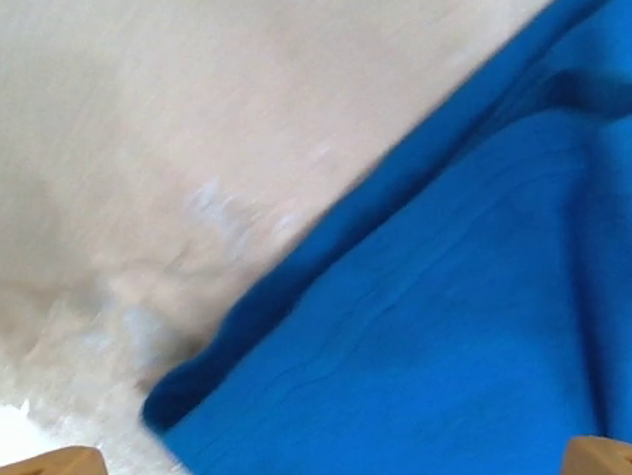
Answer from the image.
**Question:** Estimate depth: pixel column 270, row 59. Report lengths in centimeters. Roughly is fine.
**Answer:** I'd say 13 centimeters.

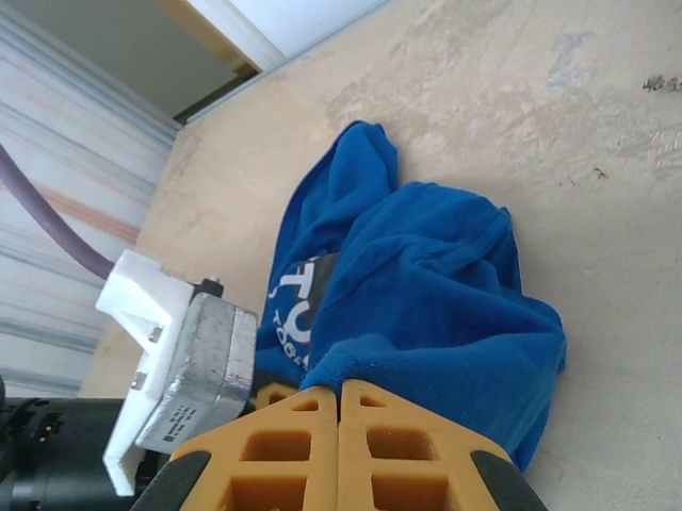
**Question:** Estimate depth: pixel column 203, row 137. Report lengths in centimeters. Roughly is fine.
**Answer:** I'd say 78 centimeters.

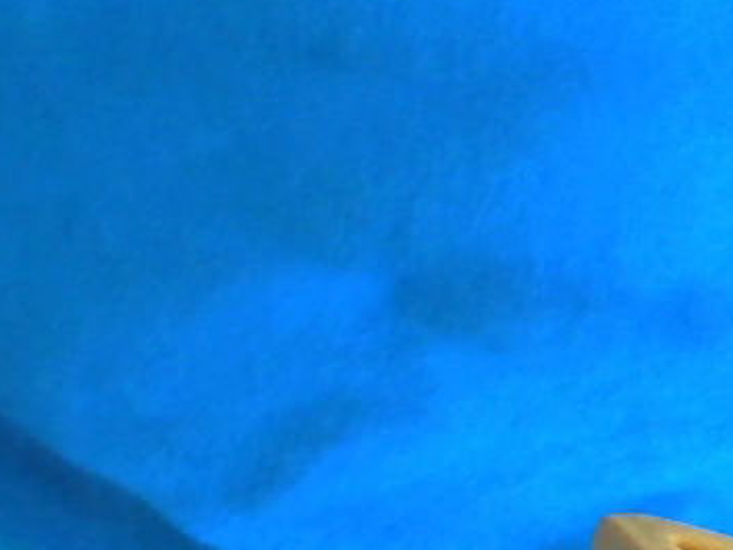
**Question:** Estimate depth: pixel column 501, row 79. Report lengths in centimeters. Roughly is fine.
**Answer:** I'd say 11 centimeters.

